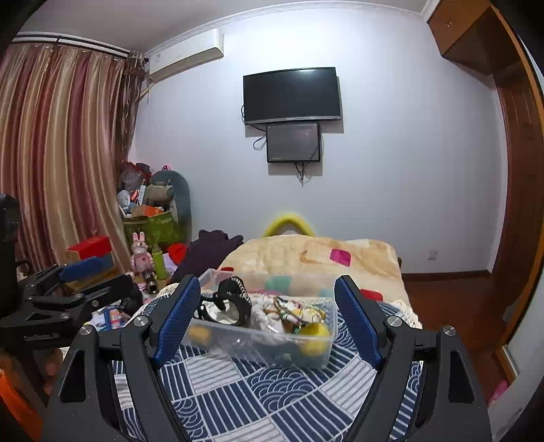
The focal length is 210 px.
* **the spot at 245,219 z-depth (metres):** 1.74
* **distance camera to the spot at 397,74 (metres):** 1.07
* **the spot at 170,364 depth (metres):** 0.25
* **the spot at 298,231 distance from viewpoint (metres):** 1.62
